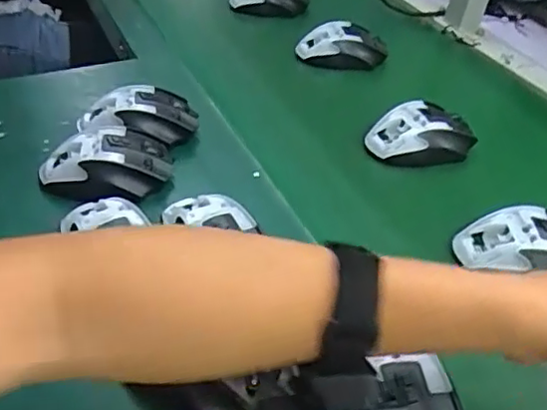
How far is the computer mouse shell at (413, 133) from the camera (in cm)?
61.8
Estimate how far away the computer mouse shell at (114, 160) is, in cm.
54.4
